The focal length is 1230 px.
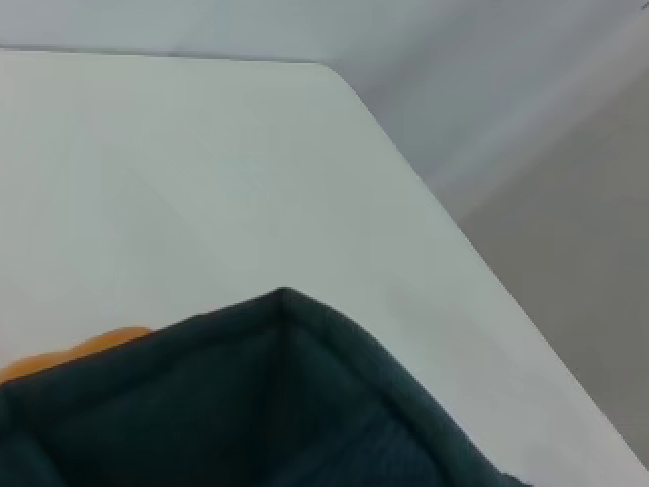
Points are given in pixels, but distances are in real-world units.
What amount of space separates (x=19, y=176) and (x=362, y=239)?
27.3 centimetres

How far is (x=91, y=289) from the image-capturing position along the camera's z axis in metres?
0.53

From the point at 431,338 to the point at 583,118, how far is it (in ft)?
3.07

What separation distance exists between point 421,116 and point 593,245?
544mm

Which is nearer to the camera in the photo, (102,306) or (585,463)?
(102,306)

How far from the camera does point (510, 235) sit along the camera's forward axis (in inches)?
65.46

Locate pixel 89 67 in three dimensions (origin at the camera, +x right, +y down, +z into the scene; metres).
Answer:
(-0.124, -0.093, 0.641)

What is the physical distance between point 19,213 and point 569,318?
3.957 feet

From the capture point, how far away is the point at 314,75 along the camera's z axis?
2.836 ft

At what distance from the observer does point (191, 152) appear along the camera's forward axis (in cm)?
66.5

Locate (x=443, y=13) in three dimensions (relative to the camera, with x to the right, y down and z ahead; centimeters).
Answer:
(9.0, -17.6, 94.6)

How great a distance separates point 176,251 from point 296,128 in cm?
21.5

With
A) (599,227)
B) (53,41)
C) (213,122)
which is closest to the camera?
(53,41)

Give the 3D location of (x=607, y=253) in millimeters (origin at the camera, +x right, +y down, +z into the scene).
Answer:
(359, 12, 1617)

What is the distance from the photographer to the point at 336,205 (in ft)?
2.49

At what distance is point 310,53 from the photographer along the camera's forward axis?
0.85 metres

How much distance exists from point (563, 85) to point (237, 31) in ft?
2.40

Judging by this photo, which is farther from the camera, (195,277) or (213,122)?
(213,122)

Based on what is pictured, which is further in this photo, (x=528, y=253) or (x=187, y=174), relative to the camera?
(x=528, y=253)

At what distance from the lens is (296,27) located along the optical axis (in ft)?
2.61

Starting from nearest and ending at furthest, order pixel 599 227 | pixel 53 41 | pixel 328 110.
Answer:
pixel 53 41 < pixel 328 110 < pixel 599 227

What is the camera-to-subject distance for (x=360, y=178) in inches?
32.01

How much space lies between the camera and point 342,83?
2.937 ft
